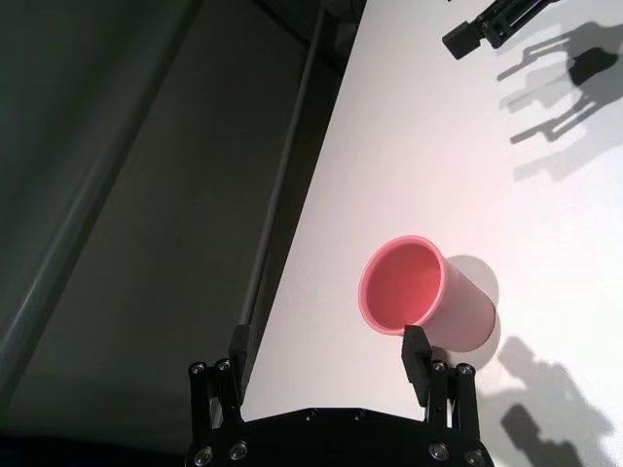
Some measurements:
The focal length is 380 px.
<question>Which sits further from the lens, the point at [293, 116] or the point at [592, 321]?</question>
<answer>The point at [293, 116].</answer>
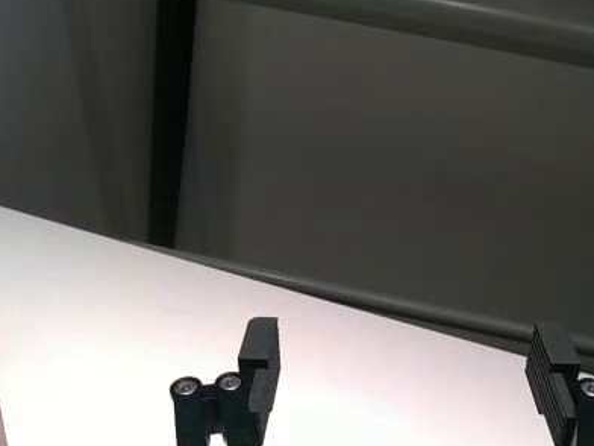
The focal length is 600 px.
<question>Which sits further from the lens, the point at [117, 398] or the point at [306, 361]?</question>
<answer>The point at [306, 361].</answer>
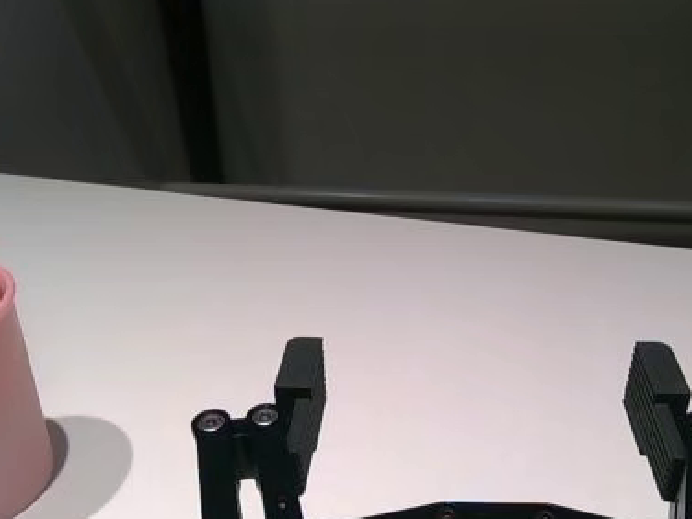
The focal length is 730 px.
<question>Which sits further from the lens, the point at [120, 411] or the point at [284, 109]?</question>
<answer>The point at [284, 109].</answer>
